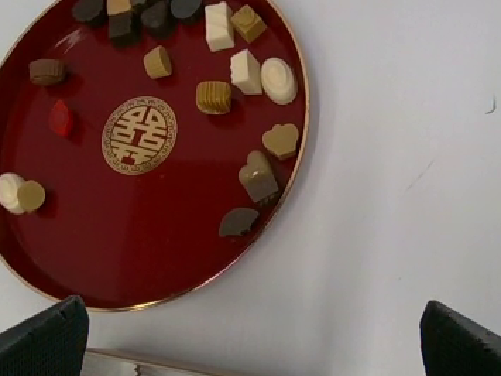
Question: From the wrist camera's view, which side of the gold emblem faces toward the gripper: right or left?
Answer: right

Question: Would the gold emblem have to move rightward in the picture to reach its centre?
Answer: yes

